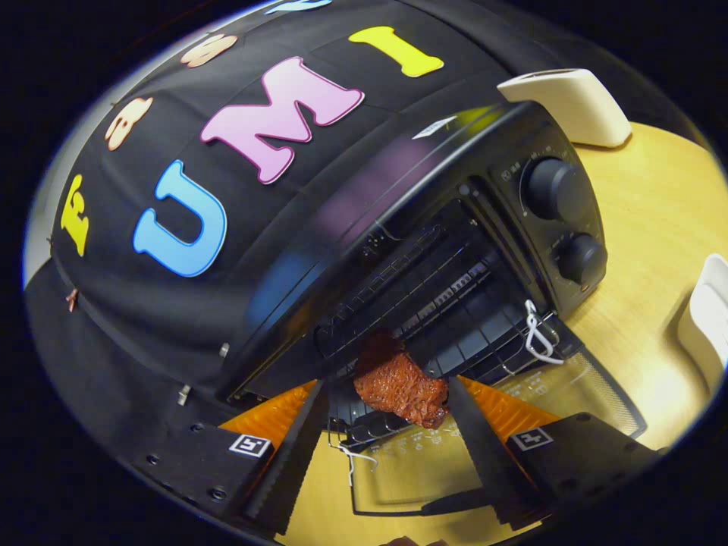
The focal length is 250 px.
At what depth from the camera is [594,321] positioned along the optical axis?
133 millimetres

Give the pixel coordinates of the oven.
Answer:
(422, 228)

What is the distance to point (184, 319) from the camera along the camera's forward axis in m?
0.632

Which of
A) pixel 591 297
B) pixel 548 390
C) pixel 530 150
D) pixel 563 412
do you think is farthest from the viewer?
pixel 591 297

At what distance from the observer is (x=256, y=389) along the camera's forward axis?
7.20 inches

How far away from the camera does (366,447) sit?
20.3cm

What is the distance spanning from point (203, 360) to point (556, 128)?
98.9 centimetres

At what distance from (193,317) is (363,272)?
2.547 feet

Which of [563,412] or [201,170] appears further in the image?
[201,170]

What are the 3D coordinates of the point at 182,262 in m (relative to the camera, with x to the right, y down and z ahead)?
(-0.539, -0.041, 0.590)

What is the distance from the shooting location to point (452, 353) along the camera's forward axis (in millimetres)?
200

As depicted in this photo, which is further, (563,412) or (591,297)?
(591,297)

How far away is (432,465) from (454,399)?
0.120 m

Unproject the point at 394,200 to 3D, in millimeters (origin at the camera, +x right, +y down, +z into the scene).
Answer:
(11, -32, 91)

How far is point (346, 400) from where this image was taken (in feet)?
0.802

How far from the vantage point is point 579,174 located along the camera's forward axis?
0.239 feet

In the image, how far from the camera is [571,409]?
3.92 inches

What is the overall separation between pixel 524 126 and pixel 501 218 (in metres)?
0.053
